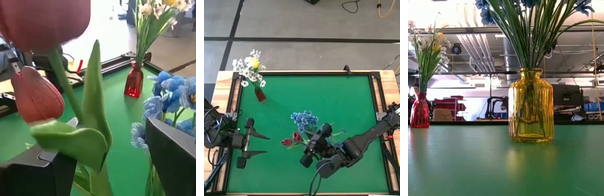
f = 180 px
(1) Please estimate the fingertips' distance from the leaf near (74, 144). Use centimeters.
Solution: The gap is 4.1 cm.
